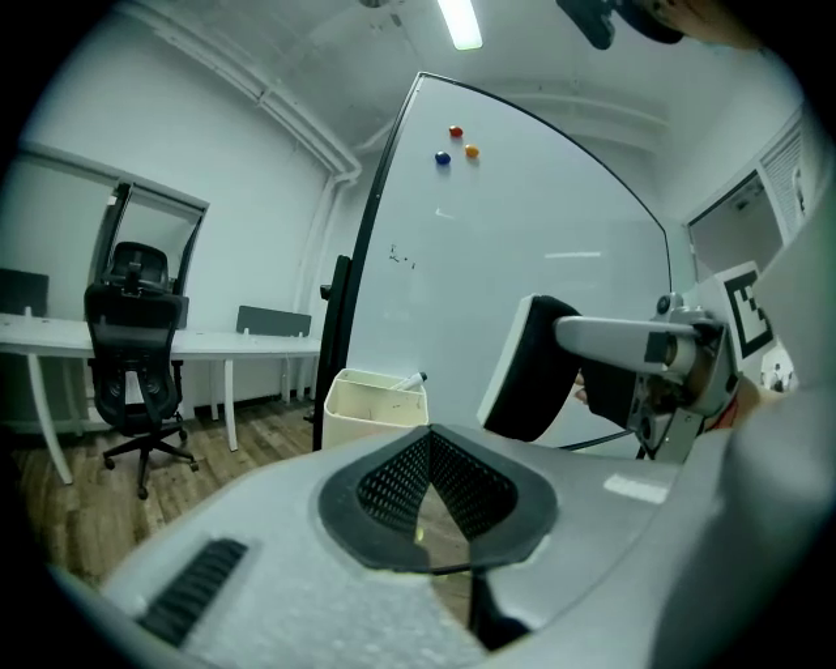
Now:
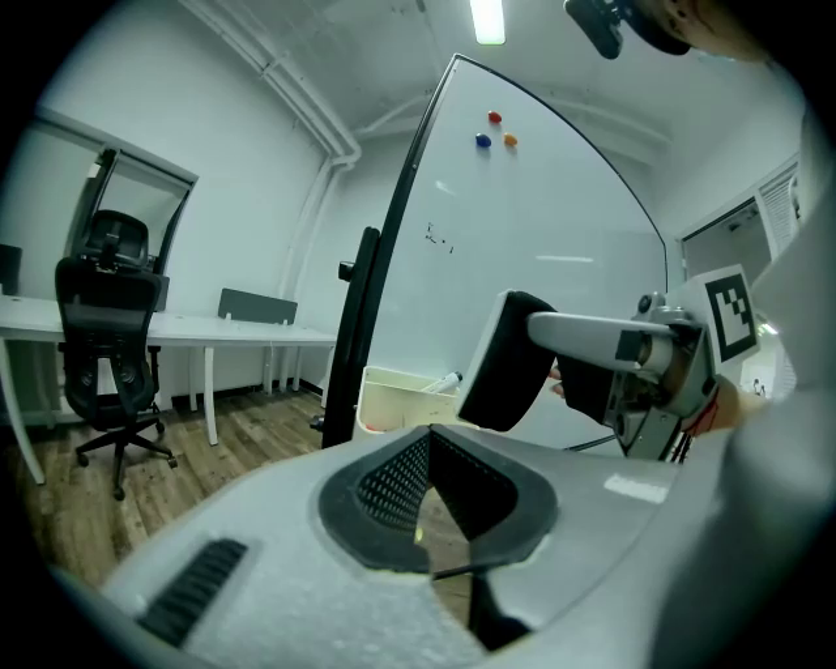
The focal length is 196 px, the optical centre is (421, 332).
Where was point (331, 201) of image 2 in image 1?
[337, 217]
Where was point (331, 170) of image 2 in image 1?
[334, 187]
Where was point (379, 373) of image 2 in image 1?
[355, 374]
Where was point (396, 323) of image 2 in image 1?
[368, 332]
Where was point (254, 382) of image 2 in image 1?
[272, 392]
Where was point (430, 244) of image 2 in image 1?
[394, 263]
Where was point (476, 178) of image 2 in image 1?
[436, 196]
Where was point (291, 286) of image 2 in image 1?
[305, 300]
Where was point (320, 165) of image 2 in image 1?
[324, 183]
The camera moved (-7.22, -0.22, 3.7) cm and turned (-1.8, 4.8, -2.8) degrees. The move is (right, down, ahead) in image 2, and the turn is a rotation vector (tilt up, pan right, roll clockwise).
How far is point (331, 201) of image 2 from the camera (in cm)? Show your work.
Match in image 1: (337, 217)
Lens distortion: too large to triangulate
Estimated depth ≈ 194.3 cm
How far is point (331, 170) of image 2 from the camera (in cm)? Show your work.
Match in image 1: (334, 187)
Lens distortion: too large to triangulate
Estimated depth ≈ 182.3 cm
